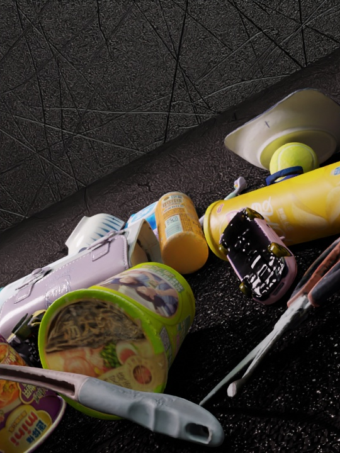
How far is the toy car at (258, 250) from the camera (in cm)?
54.6
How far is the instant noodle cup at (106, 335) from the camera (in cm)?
50.0
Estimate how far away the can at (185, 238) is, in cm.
76.0
